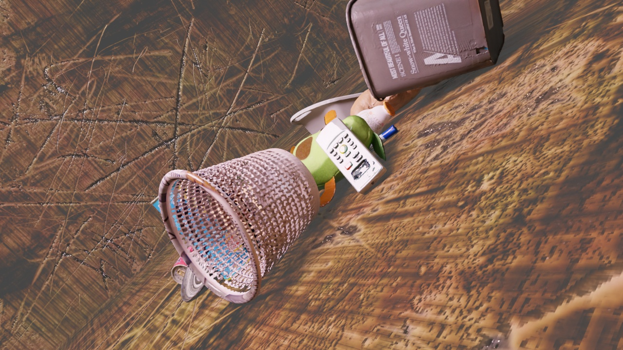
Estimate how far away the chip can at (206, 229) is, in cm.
86.3
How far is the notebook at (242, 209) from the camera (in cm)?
95.2
